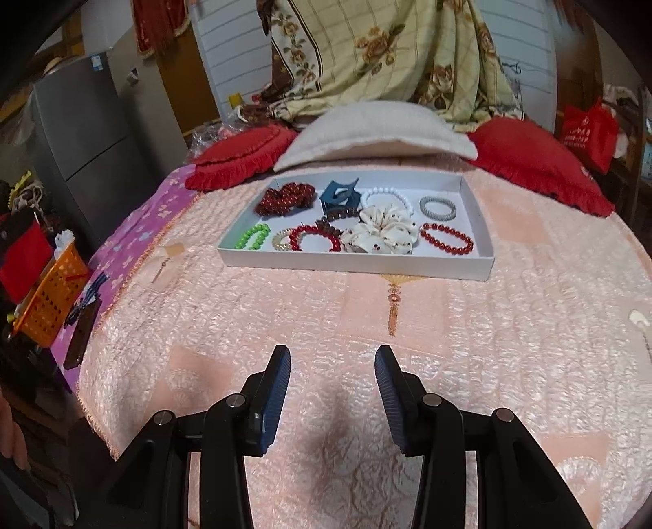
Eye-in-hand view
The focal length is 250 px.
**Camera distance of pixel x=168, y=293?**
around 13 inches

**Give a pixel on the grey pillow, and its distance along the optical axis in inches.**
x=375, y=135, 16 inches

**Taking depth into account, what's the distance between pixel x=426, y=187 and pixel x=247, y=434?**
around 16 inches

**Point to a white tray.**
x=355, y=266

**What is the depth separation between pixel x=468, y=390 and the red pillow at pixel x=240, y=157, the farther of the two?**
around 13 inches

